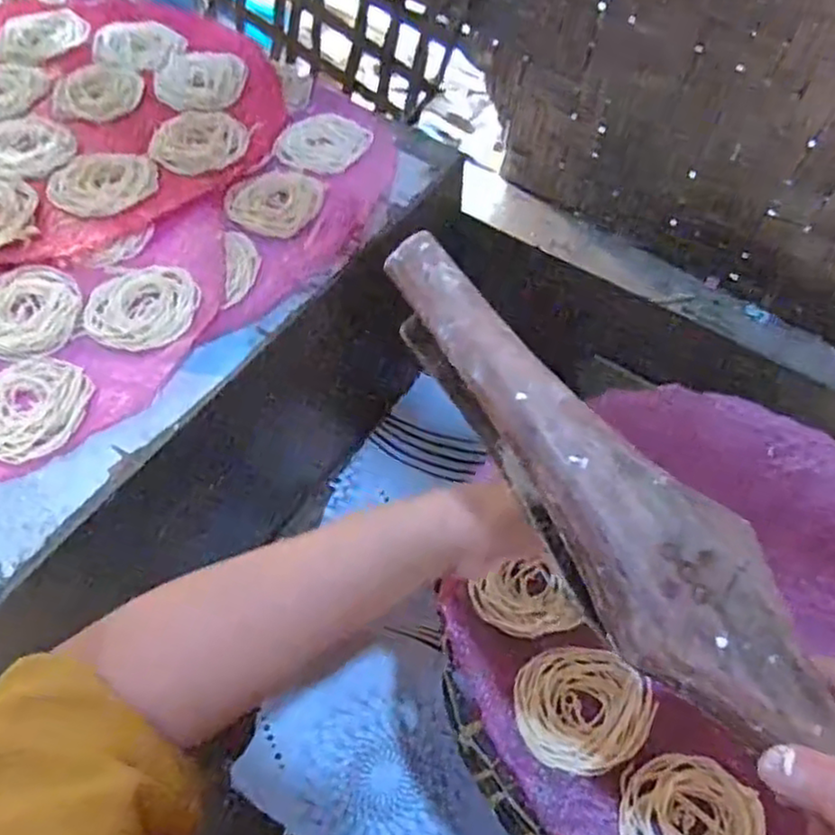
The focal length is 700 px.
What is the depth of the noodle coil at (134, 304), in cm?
49.2
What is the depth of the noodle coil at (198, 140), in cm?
57.1
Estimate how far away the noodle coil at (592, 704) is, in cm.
40.9
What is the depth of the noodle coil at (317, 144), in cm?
59.0
